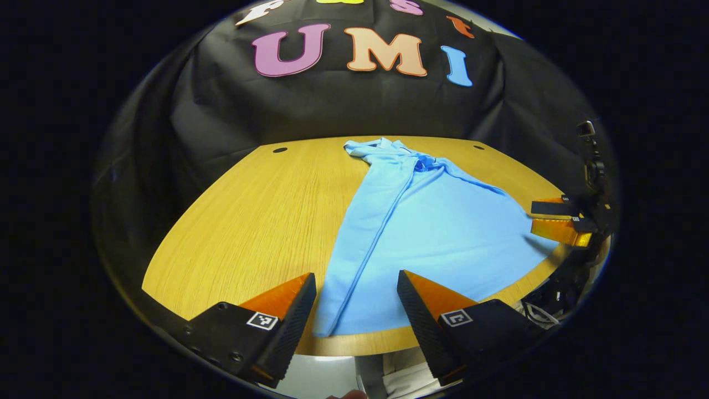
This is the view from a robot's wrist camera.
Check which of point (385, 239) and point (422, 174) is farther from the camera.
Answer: Point (422, 174) is deeper.
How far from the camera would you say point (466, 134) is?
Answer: About 0.689 meters from the camera.
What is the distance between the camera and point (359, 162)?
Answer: That's 0.415 meters.
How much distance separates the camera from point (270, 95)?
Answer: I'd estimate 0.521 meters.
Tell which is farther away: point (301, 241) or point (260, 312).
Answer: I think point (301, 241).
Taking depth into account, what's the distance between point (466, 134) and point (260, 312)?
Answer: The distance is about 0.979 meters.
